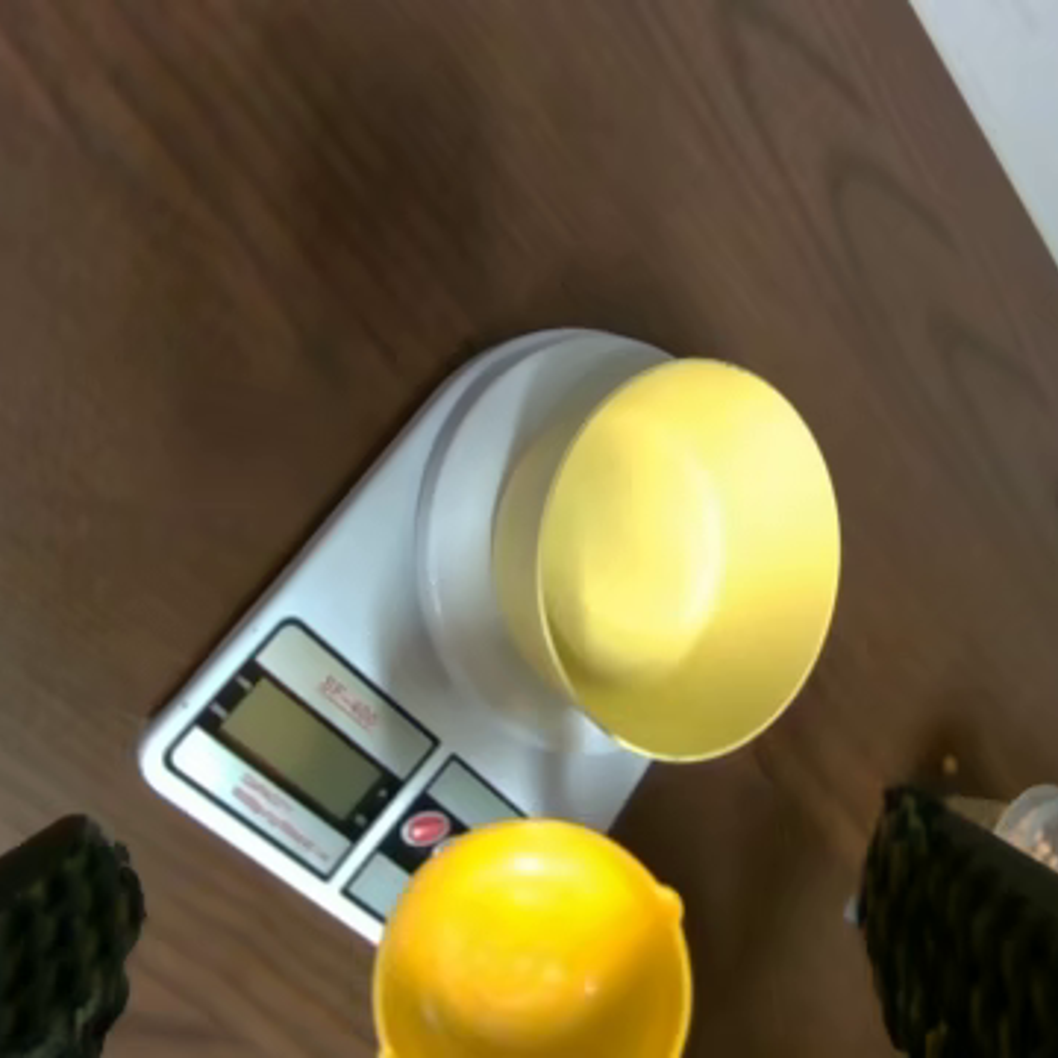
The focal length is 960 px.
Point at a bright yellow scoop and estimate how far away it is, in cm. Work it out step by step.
Location: (533, 944)
Edges: (383, 938), (683, 938)
Size in the image = 683 − 383 = 300 px
Real size ≈ 6.1 cm
Depth = focal length × real size / size in the image = 960 × 6.1 / 300 = 19.5 cm
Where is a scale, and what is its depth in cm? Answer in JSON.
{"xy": [362, 733], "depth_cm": 29.7}
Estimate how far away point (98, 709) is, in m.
0.27
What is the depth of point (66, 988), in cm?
8.4
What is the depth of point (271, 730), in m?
0.28
